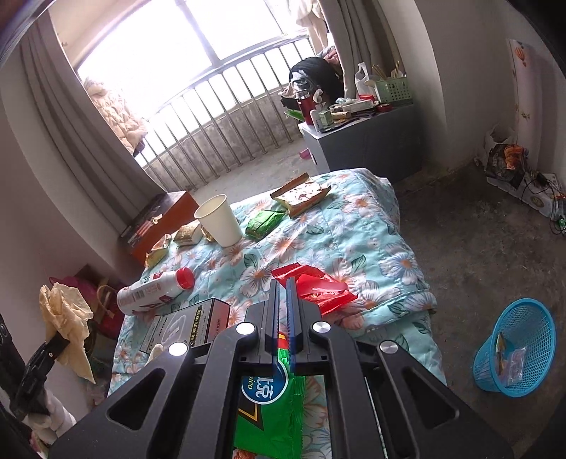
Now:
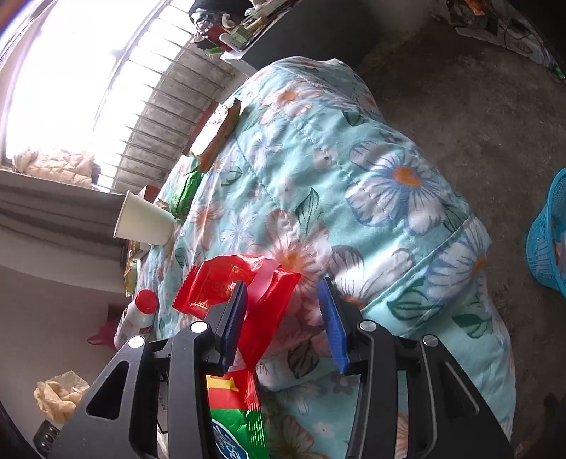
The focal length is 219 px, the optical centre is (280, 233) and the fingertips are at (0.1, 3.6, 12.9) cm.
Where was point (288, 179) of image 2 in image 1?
[352, 246]
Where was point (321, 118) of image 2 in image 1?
[376, 224]
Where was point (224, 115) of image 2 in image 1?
[316, 191]
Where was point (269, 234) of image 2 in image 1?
[333, 268]
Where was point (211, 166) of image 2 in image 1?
[297, 217]
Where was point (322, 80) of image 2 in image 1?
[378, 198]
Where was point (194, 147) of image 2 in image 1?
[285, 197]
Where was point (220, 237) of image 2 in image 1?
[297, 259]
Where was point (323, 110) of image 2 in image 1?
[378, 220]
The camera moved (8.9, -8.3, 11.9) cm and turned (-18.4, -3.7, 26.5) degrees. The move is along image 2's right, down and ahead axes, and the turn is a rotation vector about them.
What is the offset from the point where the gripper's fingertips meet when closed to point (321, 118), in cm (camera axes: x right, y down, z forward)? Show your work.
Match in image 1: (376, 224)
Lens distortion: too large to triangulate
Depth ≈ 14.8 cm
Right of the camera ≈ 3.1 cm
Down from the camera ≈ -8.8 cm
Offset = (right, down, depth) − fingertips = (3.1, -8.8, 14.8) − (0.1, 3.6, 12.9) = (3.0, -12.4, 1.9) cm
Would the fingertips close on that exact spot? no
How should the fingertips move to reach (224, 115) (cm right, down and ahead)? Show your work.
Match in image 1: (316, 191)
Lens distortion: too large to triangulate
Depth ≈ 22.9 cm
Right of the camera ≈ -6.8 cm
Down from the camera ≈ -14.2 cm
Offset = (right, down, depth) − fingertips = (-6.8, -14.2, 22.9) − (0.1, 3.6, 12.9) = (-6.9, -17.8, 10.0) cm
Would the fingertips close on that exact spot? no
